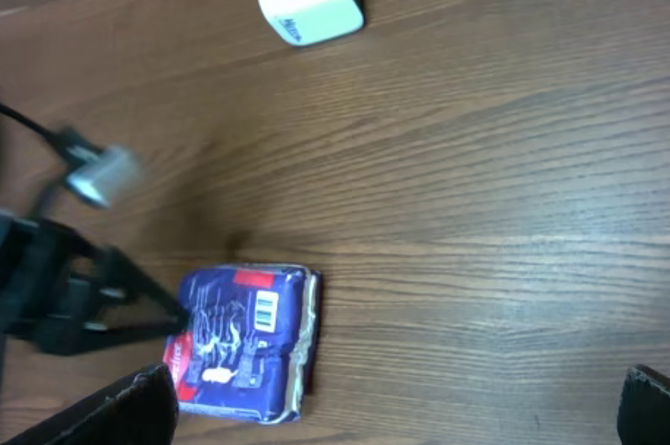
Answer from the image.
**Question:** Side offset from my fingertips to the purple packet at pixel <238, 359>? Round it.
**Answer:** Estimate: 13 cm to the left.

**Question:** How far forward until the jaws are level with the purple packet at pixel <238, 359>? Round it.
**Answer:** Approximately 24 cm.

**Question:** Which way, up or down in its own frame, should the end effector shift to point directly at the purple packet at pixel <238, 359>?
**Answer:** Shift down.

